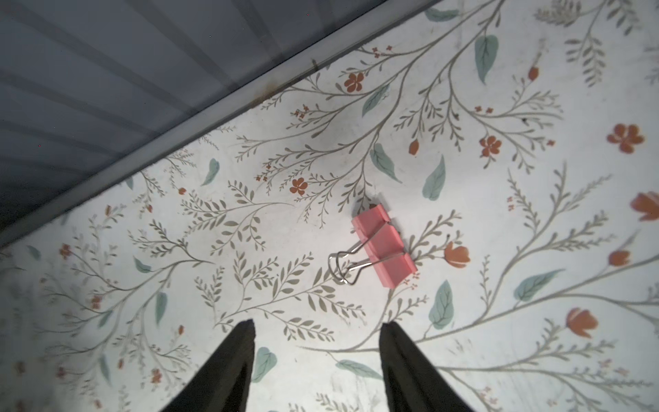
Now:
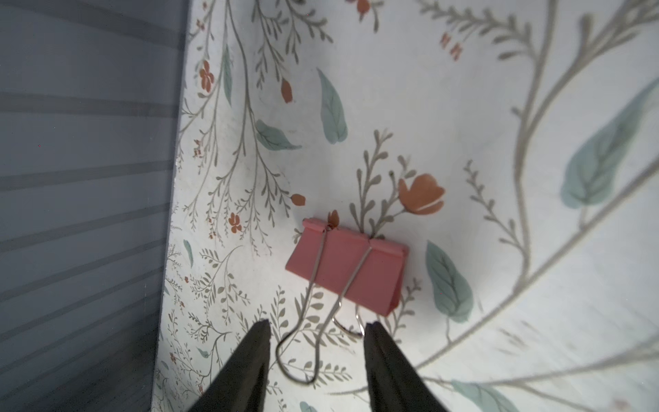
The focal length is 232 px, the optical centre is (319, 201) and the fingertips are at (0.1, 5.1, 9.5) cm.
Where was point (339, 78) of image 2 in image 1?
[451, 170]
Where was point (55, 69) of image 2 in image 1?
out of view
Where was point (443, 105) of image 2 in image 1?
[492, 224]
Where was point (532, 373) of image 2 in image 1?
[458, 366]
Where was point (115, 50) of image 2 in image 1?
out of view
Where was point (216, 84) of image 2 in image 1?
[360, 94]
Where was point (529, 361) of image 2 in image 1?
[460, 359]
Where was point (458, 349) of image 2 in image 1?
[426, 343]
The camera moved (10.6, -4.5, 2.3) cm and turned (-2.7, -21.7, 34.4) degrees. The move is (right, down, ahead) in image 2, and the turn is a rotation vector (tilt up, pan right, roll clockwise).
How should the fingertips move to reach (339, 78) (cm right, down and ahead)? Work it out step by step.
Match in image 1: (451, 170)
Lens distortion: small
Corrected for the turn = (451, 170) rotated by (2.7, 21.7, -34.4) degrees = (538, 20)
Shift in x = 538 - 339 = 199 px
Pixels from centre = 538 - 319 = 219 px
Depth = (focal length * move right - pixels from centre * move ahead) / shift = (232 * 10.6 - 219 * 2.3) / 199 = (2459.2 - 503.7) / 199 = 1955.5 / 199 = 9.8 cm
Right of the camera ≈ 0.9 cm
Down from the camera ≈ -4.9 cm
From the fingertips = (right, down, depth) - fingertips = (0.9, -4.9, 9.8) - (0.1, 5.1, 9.5) = (0.8, -10.0, 0.3) cm
Between the fingers? no
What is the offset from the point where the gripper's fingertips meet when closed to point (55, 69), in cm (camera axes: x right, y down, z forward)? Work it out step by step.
Match in image 1: out of view, so can't triangulate
Depth by eye ≈ 14.7 cm
Right of the camera ≈ -16.9 cm
Down from the camera ≈ -7.9 cm
From the fingertips = (right, down, depth) - fingertips = (-16.9, -7.9, 14.7) - (0.1, 5.1, 9.5) = (-17.0, -13.0, 5.2) cm
Between the fingers? no
